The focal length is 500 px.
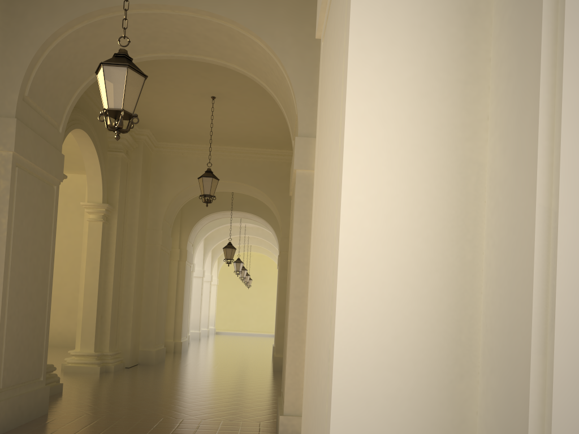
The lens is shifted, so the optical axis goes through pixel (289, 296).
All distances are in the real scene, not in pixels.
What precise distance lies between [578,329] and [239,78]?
404 inches

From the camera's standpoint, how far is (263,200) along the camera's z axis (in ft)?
52.6

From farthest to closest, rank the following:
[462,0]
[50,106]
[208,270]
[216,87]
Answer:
[208,270]
[216,87]
[50,106]
[462,0]

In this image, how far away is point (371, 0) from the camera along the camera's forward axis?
6.20ft

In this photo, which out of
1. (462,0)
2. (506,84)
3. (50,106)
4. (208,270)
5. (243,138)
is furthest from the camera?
(208,270)

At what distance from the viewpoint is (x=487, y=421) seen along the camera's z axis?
69.6 inches

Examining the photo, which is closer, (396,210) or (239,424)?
(396,210)

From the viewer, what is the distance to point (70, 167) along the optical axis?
60.0 feet

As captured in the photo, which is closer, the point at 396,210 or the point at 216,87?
the point at 396,210

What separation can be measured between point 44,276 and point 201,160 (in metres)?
8.52

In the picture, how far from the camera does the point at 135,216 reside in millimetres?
13767

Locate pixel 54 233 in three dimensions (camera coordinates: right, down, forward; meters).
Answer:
(-3.60, -0.96, 7.59)

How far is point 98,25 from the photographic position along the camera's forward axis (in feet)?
21.8

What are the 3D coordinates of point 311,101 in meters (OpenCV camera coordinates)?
(0.28, -2.53, 6.44)

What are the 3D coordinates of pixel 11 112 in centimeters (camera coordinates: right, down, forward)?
(-353, -233, 628)

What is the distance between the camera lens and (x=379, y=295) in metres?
1.85

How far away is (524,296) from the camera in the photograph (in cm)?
155

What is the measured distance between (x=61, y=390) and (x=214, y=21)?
23.0ft

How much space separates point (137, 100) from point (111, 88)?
252 mm

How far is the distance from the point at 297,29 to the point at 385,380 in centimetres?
599

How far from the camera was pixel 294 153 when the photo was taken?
649 cm

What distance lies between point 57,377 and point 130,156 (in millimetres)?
6928

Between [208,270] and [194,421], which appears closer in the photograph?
[194,421]
